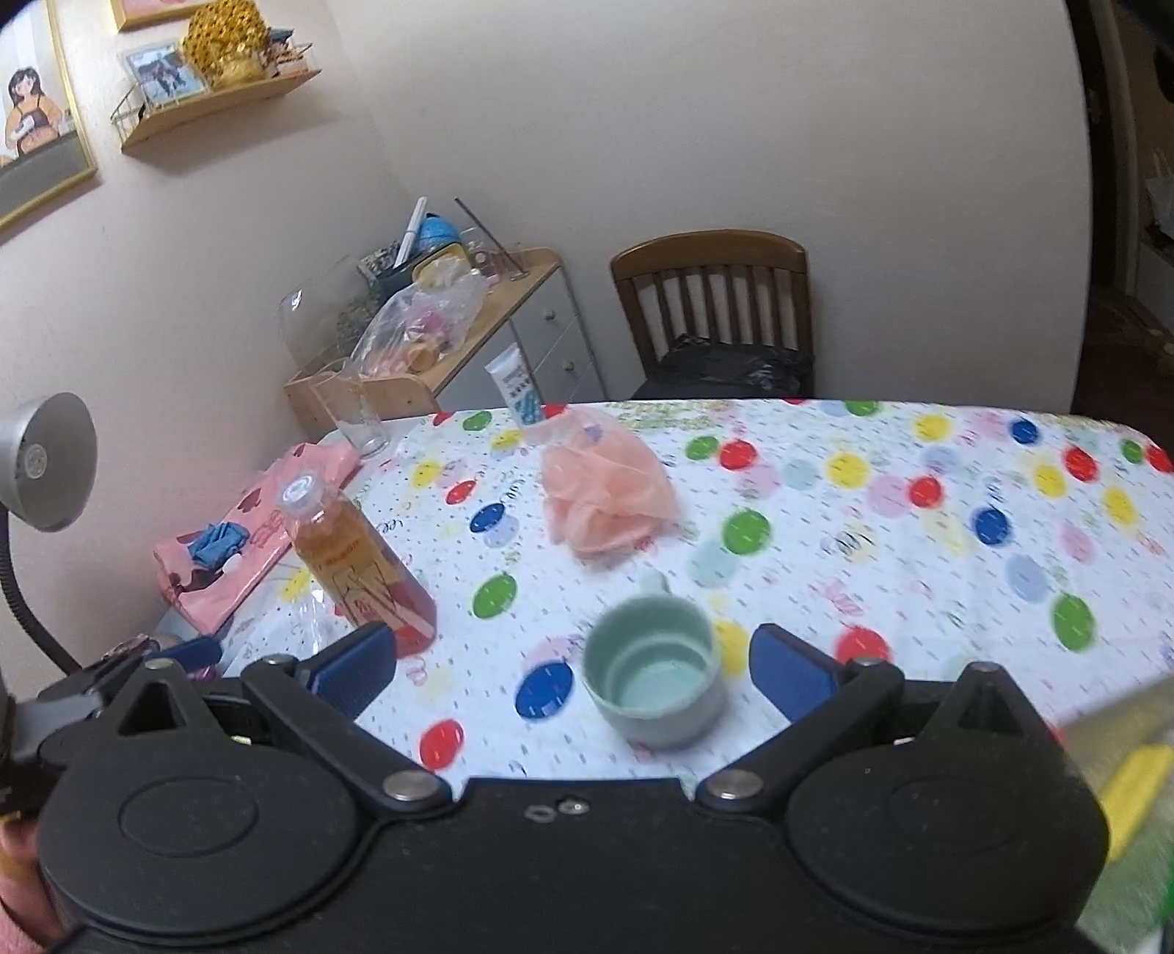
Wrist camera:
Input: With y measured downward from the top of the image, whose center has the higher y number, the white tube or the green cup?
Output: The green cup.
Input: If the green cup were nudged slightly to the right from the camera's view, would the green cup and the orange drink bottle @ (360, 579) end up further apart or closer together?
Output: Further apart.
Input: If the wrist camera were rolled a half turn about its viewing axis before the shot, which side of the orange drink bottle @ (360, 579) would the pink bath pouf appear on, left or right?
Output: Left.
